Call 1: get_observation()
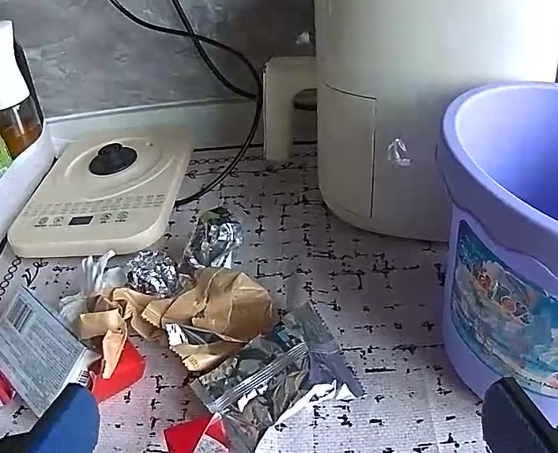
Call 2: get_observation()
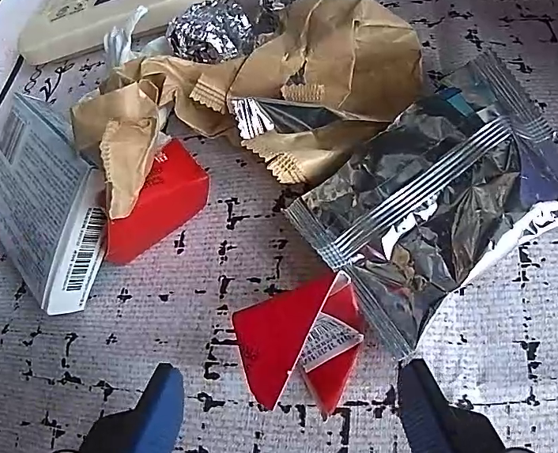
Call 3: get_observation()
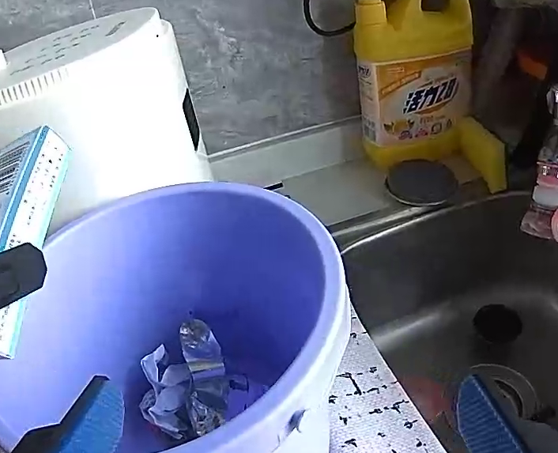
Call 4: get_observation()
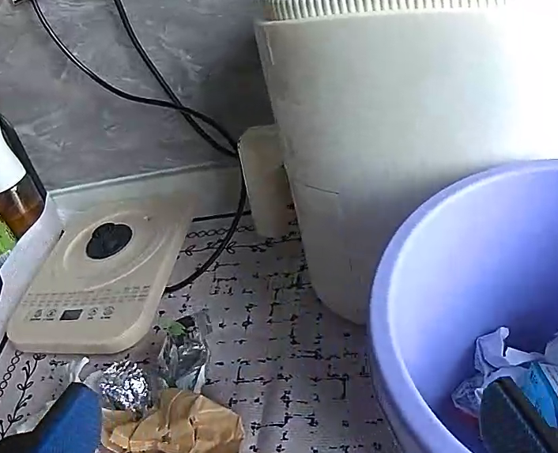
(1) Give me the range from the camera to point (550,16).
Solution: 20.5 cm
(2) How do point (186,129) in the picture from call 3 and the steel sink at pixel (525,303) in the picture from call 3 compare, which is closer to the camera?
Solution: point (186,129) in the picture from call 3
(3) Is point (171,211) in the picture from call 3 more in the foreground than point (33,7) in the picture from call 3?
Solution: yes
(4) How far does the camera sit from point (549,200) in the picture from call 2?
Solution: 13.2 cm
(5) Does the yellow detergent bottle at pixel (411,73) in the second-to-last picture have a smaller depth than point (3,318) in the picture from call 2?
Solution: no
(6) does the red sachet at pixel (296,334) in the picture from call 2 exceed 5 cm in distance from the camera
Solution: yes
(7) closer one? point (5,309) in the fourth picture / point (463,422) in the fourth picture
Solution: point (463,422) in the fourth picture
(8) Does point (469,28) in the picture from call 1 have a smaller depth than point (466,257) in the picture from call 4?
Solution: no
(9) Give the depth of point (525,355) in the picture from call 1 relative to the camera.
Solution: 22.9 cm
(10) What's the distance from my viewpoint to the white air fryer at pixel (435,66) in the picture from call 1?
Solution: 31.5 cm
